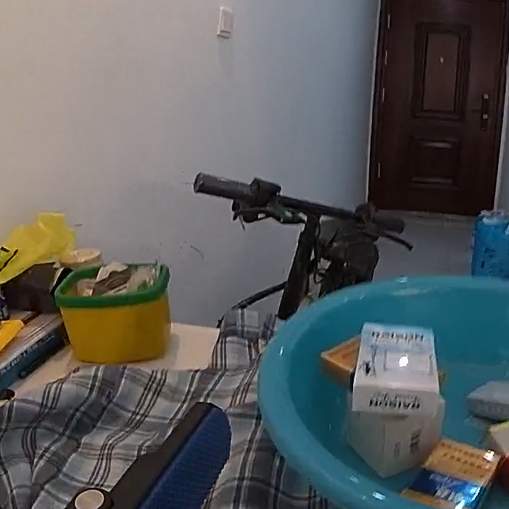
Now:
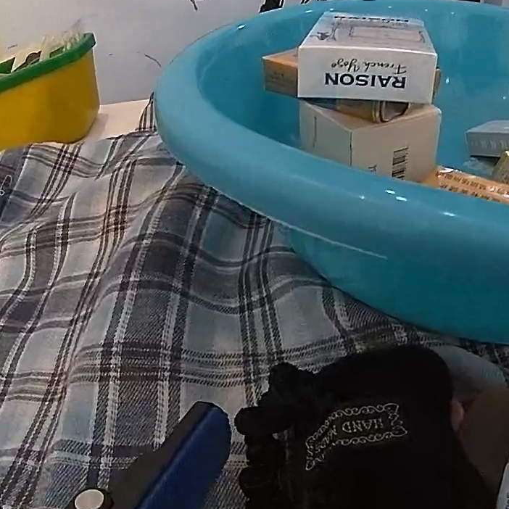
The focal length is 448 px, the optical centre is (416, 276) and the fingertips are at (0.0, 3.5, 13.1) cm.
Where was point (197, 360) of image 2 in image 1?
out of view
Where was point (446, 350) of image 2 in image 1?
out of view
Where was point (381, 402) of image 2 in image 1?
out of view
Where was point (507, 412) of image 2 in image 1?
out of view
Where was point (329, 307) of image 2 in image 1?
out of view
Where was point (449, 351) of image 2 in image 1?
out of view
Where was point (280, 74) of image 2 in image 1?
[334, 370]
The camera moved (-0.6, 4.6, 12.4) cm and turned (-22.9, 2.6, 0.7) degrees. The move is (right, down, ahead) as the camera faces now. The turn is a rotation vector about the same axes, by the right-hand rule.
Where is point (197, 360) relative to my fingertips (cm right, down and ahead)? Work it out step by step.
Match in image 1: out of view, so can't triangulate
Depth by eye ~ 15.8 cm
Right of the camera ~ -8.6 cm
Down from the camera ~ 3.3 cm
Offset = (right, down, depth) - fingertips = (-8.6, 3.3, 15.8) - (0.0, 3.5, 13.1) = (-8.6, -0.2, 2.7) cm
Is that point where the fingertips would close? no
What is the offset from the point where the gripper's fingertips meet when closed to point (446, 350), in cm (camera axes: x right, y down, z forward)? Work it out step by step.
Match in image 1: out of view, so can't triangulate
Depth by eye ~ 17.0 cm
Right of the camera = (x - centre x) * depth / focal length = (446 - 416) * 17.0 / 448 = 1.1 cm
Down from the camera = (y - centre y) * depth / focal length = (350 - 276) * 17.0 / 448 = 2.8 cm
Offset = (right, down, depth) - fingertips = (1.1, 2.8, 17.0) - (0.0, 3.5, 13.1) = (1.1, -0.7, 3.9) cm
Is that point where the fingertips would close? no
